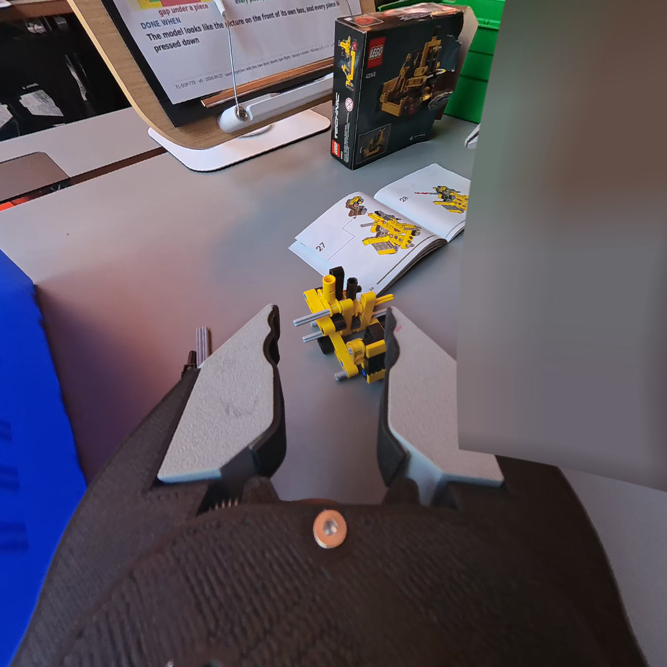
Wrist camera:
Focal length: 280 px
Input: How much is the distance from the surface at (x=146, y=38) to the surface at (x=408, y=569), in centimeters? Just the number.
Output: 35.7
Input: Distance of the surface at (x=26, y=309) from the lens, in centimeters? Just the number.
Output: 19.9
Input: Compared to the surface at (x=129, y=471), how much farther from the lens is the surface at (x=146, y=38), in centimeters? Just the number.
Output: 15.6
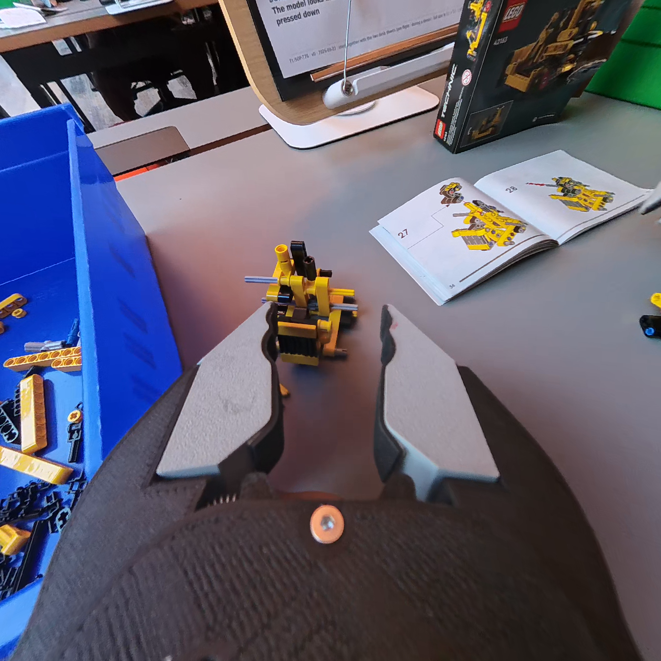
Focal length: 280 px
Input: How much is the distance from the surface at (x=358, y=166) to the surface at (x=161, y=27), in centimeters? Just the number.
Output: 156.6
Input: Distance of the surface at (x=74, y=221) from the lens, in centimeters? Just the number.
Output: 12.6
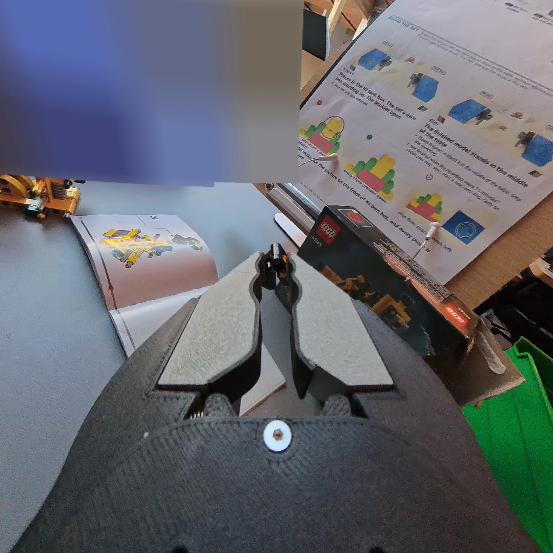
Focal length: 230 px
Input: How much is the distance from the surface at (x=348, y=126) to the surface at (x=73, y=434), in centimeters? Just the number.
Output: 38.3
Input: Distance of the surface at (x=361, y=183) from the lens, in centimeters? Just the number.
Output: 28.5
